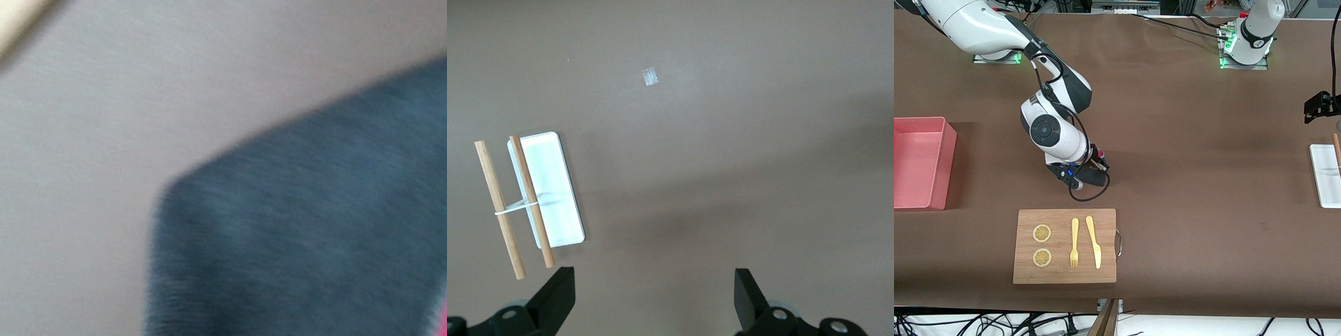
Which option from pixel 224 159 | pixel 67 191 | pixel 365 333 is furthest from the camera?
pixel 67 191

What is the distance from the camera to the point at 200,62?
0.760 feet

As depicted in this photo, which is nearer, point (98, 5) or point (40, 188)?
point (98, 5)

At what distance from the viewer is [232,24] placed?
225mm

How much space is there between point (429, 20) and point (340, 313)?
112 mm

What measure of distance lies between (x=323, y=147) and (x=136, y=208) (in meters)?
0.084

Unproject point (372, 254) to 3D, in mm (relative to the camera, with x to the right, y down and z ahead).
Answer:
(57, 33, 220)

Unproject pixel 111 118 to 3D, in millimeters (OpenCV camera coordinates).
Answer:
(-44, -19, 246)

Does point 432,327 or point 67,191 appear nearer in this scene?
point 432,327

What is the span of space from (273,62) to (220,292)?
8.8 centimetres

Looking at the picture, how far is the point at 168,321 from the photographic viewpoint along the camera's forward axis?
0.194 metres

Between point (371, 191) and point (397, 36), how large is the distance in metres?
0.058

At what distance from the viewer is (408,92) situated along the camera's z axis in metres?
0.215

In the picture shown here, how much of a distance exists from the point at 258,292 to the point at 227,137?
63 millimetres

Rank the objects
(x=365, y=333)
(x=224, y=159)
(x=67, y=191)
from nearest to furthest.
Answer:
(x=365, y=333), (x=224, y=159), (x=67, y=191)

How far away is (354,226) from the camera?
22.2 centimetres

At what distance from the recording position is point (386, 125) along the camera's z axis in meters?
0.217

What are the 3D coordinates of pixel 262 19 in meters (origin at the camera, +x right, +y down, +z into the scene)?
(0.015, -0.054, 0.222)

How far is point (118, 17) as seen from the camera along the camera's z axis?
0.233m

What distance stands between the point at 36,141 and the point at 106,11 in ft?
0.204

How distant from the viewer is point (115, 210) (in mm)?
258

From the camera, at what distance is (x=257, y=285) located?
21.7 cm

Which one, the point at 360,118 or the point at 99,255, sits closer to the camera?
the point at 360,118
